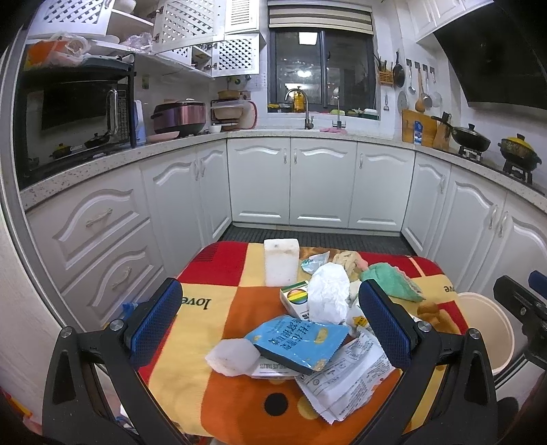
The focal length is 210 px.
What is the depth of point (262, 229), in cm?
166.2
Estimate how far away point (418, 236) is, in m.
1.192
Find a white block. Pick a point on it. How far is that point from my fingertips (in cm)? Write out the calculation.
Where the fingertips would meet: pixel (270, 278), depth ≈ 13.1 cm
White block: pixel (282, 254), depth ≈ 32.9 cm
Forward = object depth - fingertip depth = 32.9 - 13.1 = 19.8 cm
Right of the fingertips ≈ 1.8 cm
Down from the fingertips ≈ 1.3 cm
Total distance = √(forward² + right² + down²) = √(19.8² + 1.8² + 1.3²) = 19.9 cm
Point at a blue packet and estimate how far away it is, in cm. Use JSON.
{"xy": [303, 345], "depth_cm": 21.5}
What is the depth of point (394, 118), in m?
1.561
